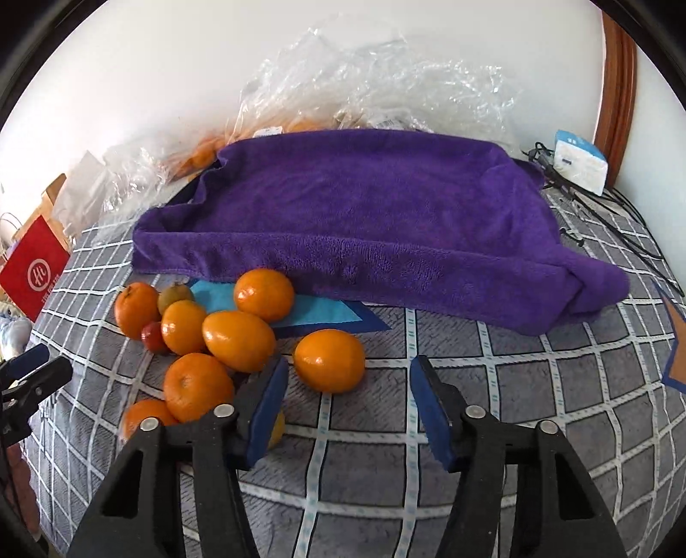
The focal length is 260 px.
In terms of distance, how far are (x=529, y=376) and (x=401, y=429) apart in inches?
2.98

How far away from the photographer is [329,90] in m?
0.315

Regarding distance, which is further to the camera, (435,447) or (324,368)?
(324,368)

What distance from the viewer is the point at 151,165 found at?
0.935ft

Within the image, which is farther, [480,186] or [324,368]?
[480,186]

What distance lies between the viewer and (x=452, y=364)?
127 millimetres

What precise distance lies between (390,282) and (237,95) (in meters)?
0.464

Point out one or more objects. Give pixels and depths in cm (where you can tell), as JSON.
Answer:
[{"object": "checked bench", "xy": [536, 386], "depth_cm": 10.9}, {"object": "red fruit", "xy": [152, 337], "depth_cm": 13.2}, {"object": "purple towel", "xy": [364, 215], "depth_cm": 20.5}, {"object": "small yellow fruit", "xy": [277, 427]}]

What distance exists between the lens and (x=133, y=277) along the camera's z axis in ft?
0.621

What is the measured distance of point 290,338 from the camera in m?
0.148

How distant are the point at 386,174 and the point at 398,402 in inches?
8.60

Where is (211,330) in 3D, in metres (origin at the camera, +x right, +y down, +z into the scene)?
(-0.072, 0.020, 0.124)

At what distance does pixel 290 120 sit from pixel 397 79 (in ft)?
0.552

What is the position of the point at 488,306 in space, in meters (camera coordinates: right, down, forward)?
(0.078, 0.008, 0.133)

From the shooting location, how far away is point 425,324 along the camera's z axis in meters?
0.144

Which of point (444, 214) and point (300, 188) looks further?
point (300, 188)

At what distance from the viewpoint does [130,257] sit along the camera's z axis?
0.709ft

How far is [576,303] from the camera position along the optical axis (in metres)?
0.114
